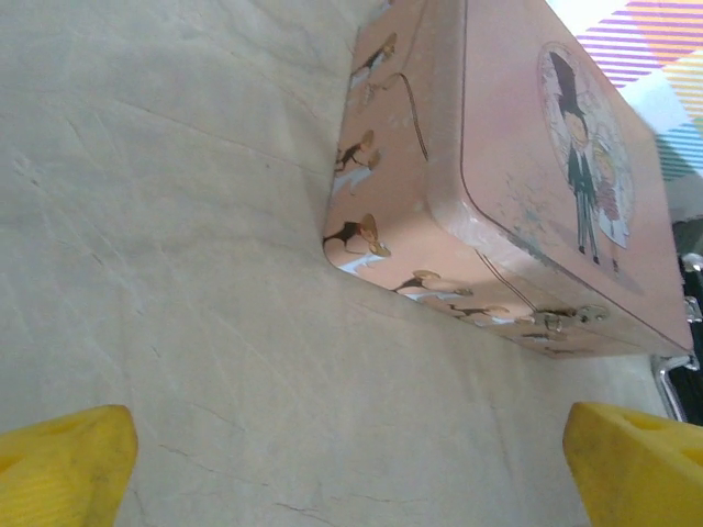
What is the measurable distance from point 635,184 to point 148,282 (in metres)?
0.296

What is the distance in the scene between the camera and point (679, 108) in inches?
19.17

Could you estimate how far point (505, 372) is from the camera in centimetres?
28.9

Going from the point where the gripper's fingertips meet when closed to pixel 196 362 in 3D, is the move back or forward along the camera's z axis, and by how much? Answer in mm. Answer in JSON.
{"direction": "forward", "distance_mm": 73}

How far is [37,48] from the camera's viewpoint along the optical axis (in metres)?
0.156

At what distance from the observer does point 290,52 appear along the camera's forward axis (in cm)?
23.4

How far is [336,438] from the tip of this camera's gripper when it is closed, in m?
0.113

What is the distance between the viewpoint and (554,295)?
0.209 meters

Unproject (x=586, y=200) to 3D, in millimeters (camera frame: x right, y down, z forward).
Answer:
(125, -34, 222)

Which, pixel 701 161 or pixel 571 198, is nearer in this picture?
pixel 571 198

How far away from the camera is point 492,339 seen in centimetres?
28.9

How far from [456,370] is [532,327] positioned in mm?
53

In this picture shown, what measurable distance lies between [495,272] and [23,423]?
0.182m

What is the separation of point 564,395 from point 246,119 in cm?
30.2

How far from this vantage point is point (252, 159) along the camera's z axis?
20.2 centimetres

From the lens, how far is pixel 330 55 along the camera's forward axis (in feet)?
0.831

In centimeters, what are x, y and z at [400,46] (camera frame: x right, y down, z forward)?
(2.8, -11.2, 22.0)

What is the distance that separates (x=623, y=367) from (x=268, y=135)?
40.0 cm

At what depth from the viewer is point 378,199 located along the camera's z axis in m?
0.190

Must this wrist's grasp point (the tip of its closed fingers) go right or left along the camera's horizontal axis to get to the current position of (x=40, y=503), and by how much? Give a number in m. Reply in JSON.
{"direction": "left", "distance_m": 0.048}

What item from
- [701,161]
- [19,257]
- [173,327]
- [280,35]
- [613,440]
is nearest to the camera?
[613,440]

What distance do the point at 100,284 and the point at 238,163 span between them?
0.264 ft

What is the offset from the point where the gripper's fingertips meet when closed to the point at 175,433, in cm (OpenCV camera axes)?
(-6.3, 2.6, 6.3)

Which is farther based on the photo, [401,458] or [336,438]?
[401,458]

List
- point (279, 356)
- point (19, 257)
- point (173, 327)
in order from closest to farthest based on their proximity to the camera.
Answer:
point (19, 257) → point (173, 327) → point (279, 356)

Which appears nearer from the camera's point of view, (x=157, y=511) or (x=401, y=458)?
(x=157, y=511)

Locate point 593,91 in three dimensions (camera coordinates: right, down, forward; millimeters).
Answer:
(156, -109, 268)
